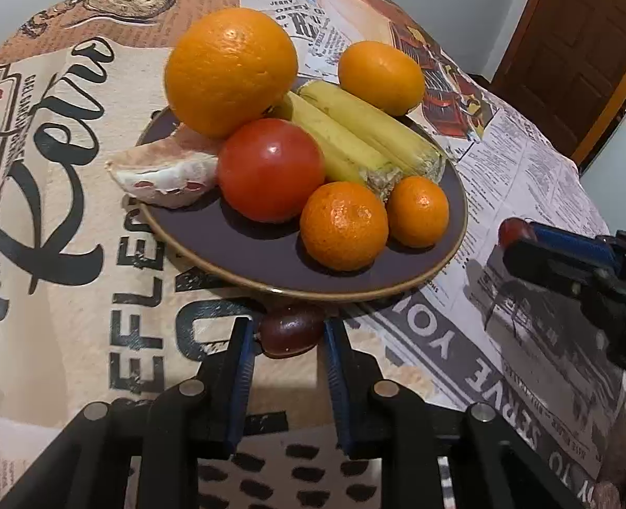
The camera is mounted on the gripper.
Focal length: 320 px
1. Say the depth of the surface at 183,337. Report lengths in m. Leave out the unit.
0.124
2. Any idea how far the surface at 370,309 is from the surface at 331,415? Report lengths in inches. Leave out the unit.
2.0
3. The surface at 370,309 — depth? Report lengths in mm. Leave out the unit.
144
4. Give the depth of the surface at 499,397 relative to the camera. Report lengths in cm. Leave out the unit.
12.9
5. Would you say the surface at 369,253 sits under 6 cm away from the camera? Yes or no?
No
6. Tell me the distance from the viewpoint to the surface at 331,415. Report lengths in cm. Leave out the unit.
11.5
